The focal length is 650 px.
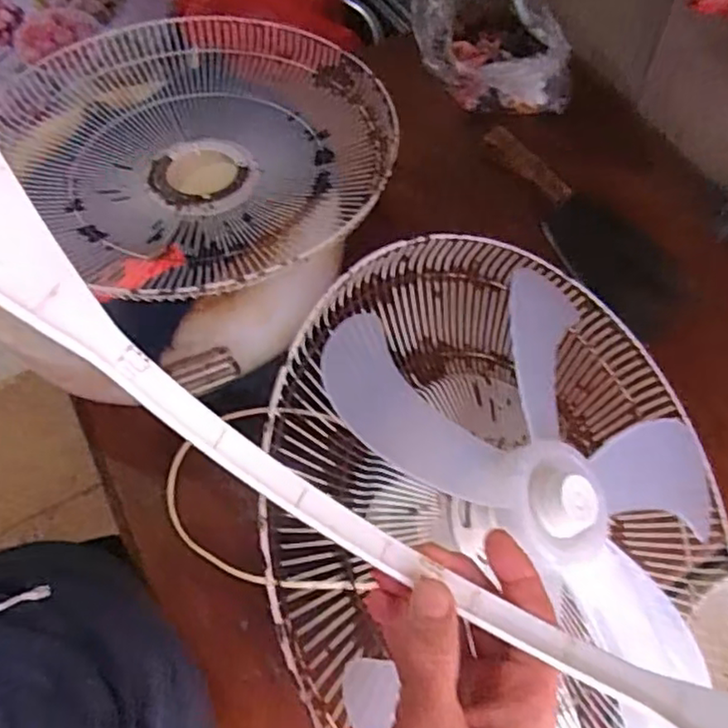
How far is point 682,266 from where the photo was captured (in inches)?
29.62

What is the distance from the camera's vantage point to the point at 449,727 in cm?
26.4

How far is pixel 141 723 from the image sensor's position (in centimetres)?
42.0

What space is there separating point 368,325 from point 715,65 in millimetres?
618

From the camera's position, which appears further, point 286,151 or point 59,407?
point 59,407

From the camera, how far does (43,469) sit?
146.4 centimetres

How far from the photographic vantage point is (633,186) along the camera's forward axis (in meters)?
0.832

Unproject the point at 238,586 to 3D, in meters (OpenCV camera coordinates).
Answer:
(-0.115, 0.204, 0.620)

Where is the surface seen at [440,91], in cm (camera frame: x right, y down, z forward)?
(10.8, -38.7, 88.8)

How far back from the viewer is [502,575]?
12.46 inches

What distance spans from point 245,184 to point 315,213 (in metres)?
0.090

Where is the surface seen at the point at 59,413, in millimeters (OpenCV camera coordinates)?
(-690, 109, 1521)

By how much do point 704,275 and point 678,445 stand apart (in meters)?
0.292

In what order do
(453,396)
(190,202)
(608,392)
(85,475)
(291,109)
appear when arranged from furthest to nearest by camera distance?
(85,475), (291,109), (190,202), (608,392), (453,396)

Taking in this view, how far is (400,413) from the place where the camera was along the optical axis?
45.6 centimetres

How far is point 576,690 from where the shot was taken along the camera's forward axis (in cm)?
49.0

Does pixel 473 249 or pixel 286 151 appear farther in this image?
pixel 286 151

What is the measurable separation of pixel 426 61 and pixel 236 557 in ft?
2.269

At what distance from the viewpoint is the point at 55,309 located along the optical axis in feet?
0.801

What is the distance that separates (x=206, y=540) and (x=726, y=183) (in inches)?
29.10

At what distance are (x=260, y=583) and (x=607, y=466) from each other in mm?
332

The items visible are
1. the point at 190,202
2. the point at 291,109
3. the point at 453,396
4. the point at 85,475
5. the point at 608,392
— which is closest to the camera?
the point at 453,396

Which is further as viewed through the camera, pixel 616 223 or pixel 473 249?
pixel 616 223
